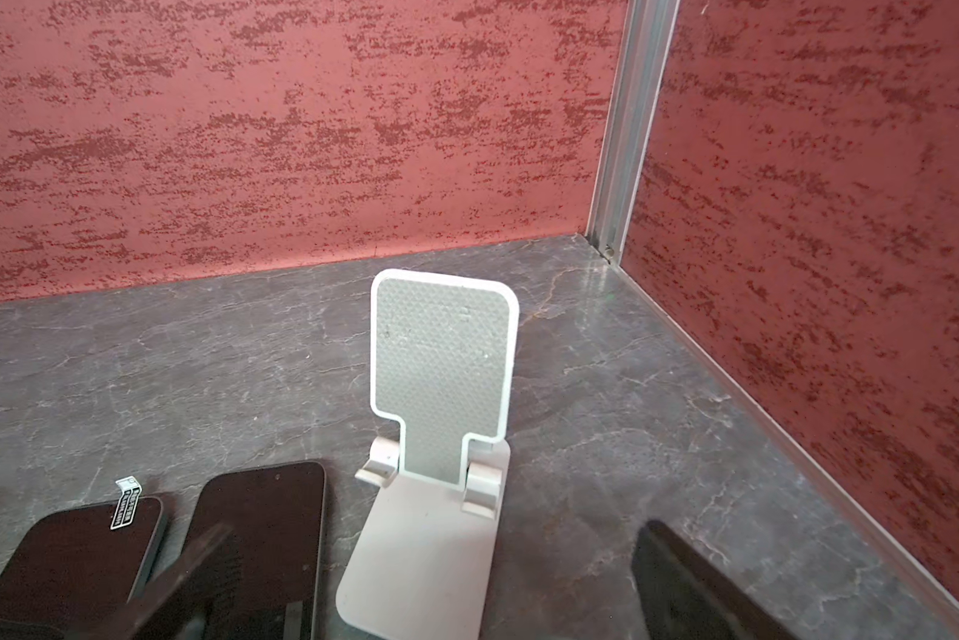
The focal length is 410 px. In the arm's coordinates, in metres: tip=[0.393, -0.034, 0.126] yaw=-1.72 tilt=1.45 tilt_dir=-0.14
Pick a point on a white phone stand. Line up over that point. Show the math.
White phone stand: at (411, 592)
Going straight down, the gripper lands: below the picture
Error right in the picture ≈ -0.015 m
Error up in the picture ≈ 0.039 m
Picture right, in the arm's axes = (cos(yaw), sin(yaw)) = (cos(-1.72), sin(-1.72)) = (-0.149, -0.989)
Picture up, in the arm's axes = (-sin(yaw), cos(yaw)) = (0.989, -0.149)
Move = error right × picture right + error up × picture up = -0.015 × (-0.149, -0.989) + 0.039 × (0.989, -0.149) = (0.041, 0.009) m
Target = tip + move = (0.393, -0.034) + (0.041, 0.009) = (0.434, -0.025) m
Distance to move = √(0.041² + 0.009²) = 0.042 m
Lined up before the move (within 0.02 m)? 0.042 ≥ 0.02, so no
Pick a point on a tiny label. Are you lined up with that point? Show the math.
Tiny label: at (124, 511)
Going straight down, the gripper lands: below the picture
Error right in the picture ≈ -0.171 m
Error up in the picture ≈ 0.080 m
Picture right, in the arm's axes = (cos(yaw), sin(yaw)) = (cos(-1.72), sin(-1.72)) = (-0.149, -0.989)
Picture up, in the arm's axes = (-sin(yaw), cos(yaw)) = (0.989, -0.149)
Move = error right × picture right + error up × picture up = -0.171 × (-0.149, -0.989) + 0.080 × (0.989, -0.149) = (0.105, 0.157) m
Target = tip + move = (0.393, -0.034) + (0.105, 0.157) = (0.498, 0.123) m
Distance to move = √(0.105² + 0.157²) = 0.189 m
Lined up (within 0.02 m)? 0.189 ≥ 0.02, so no
